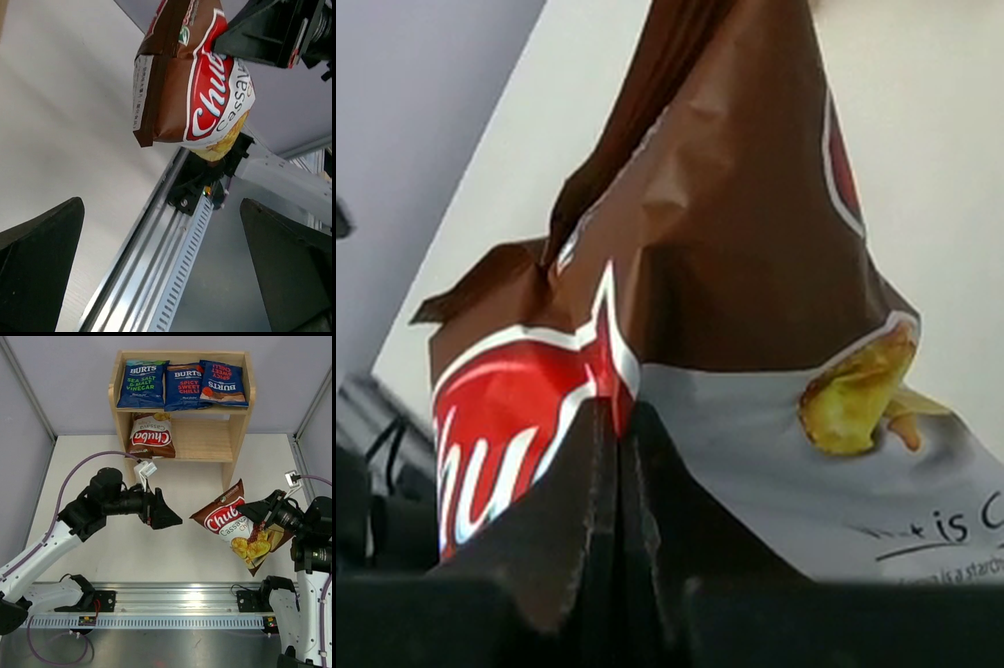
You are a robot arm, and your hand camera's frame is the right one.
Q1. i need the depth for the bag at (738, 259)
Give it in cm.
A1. 14.2

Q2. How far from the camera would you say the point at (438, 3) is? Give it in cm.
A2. 88.6

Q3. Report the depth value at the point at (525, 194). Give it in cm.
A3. 80.0

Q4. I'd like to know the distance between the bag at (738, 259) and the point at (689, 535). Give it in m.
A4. 0.063

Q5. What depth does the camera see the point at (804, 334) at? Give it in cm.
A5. 15.1

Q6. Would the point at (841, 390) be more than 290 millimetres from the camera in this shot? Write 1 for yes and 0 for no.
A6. 0

